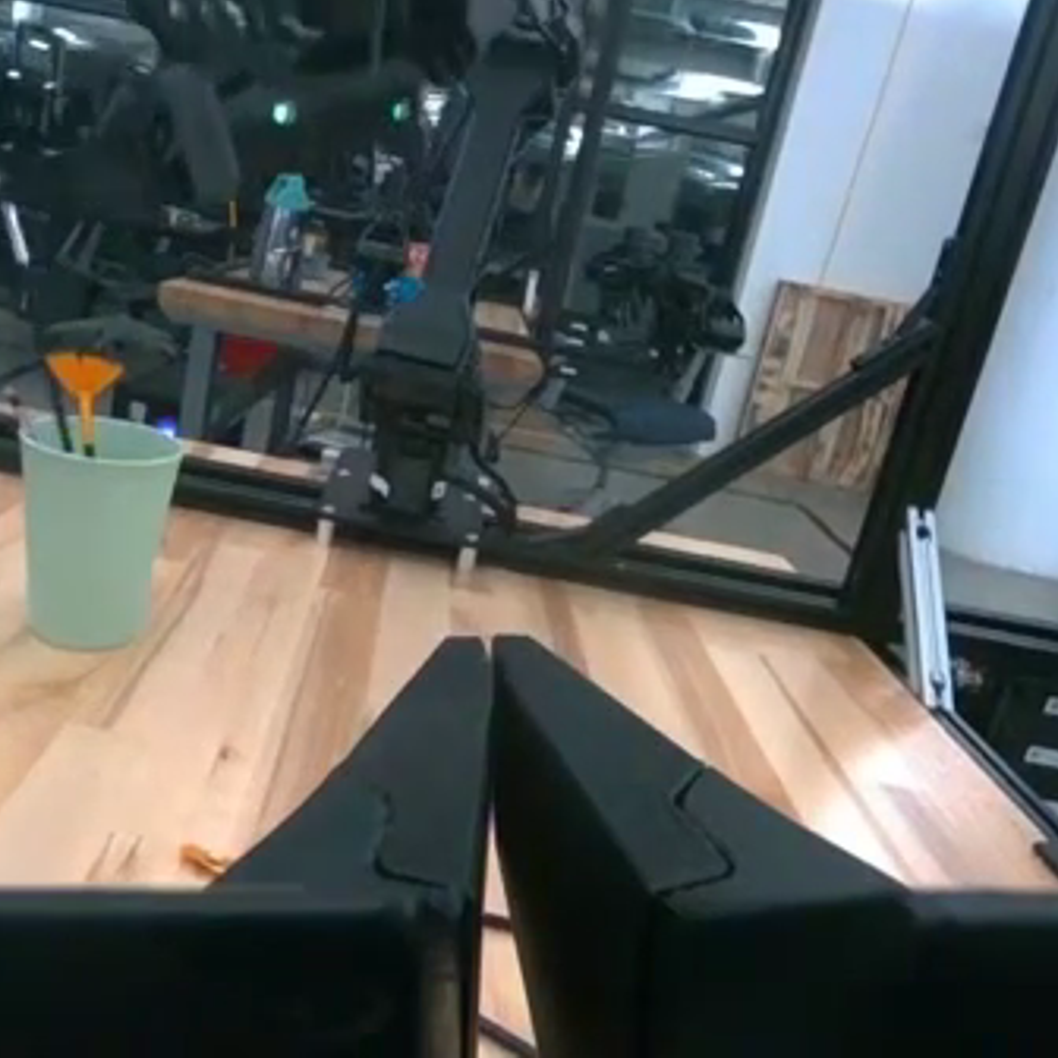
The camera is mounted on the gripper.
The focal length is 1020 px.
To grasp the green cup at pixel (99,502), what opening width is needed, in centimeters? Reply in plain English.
The green cup at pixel (99,502) is roughly 6.6 centimeters across.
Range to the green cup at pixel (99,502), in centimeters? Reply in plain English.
Relative to the camera, the green cup at pixel (99,502) sits at a depth of 49.4 centimeters.
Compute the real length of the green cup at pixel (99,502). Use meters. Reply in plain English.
Physically, the green cup at pixel (99,502) is about 0.121 meters in length.
